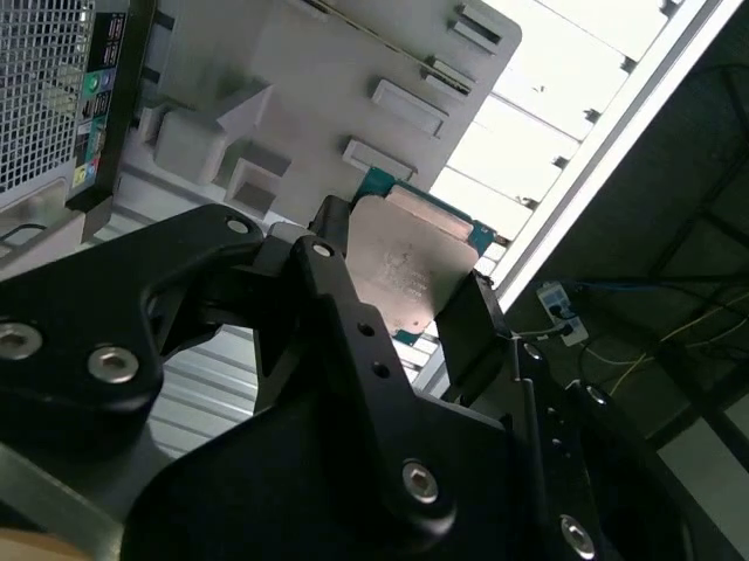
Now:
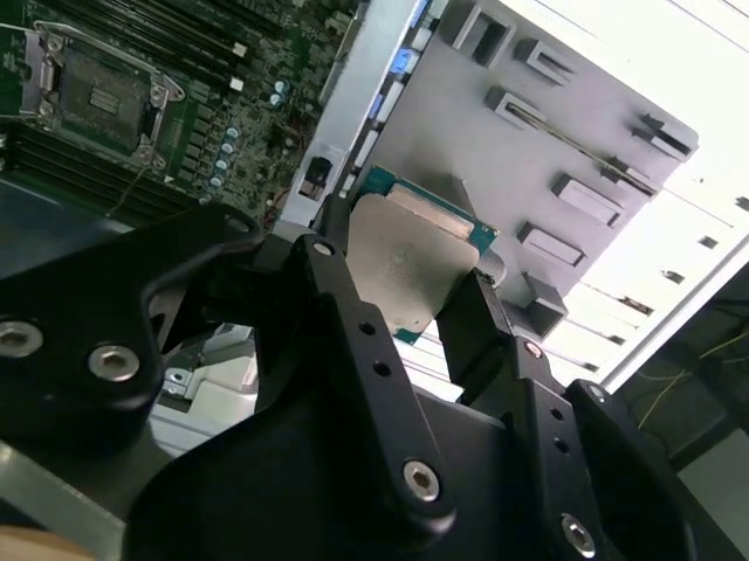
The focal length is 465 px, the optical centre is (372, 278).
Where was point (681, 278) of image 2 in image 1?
[536, 204]
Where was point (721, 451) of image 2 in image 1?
[687, 439]
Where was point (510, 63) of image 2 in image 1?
out of view
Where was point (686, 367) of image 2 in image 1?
[646, 351]
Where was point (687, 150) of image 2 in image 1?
[499, 39]
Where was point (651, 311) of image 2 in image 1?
[510, 244]
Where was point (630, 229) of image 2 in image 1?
[466, 144]
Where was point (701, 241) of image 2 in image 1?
[554, 162]
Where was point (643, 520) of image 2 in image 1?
on the gripper
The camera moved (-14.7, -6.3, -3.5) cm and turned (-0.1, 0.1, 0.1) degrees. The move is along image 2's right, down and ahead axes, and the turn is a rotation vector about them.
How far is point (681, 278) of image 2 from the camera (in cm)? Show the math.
Same point in image 1: (536, 204)
Lens distortion: small
Corrected for the turn = (536, 204) rotated by (0.1, -0.1, -0.1) degrees = (535, 203)
Shift in x = 535 - 681 = -146 px
Pixels from centre = 535 - 372 = 163 px
Depth = (focal length * move right - pixels from centre * move ahead) / shift = (465 * (-14.7) - 163 * (-3.5)) / (-146) = (-6835.5 - (-570.5)) / (-146) = -6265 / (-146) = 42.9 cm
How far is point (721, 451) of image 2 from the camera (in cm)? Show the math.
Same point in image 1: (687, 439)
Lens distortion: small
Corrected for the turn = (687, 439) rotated by (0.1, -0.1, -0.1) degrees = (686, 437)
Shift in x = 686 - 721 = -35 px
Pixels from centre = 686 - 372 = 314 px
Depth = (focal length * move right - pixels from centre * move ahead) / shift = (465 * (-14.7) - 314 * (-3.5)) / (-35) = (-6835.5 - (-1099)) / (-35) = -5736.5 / (-35) = 163.9 cm
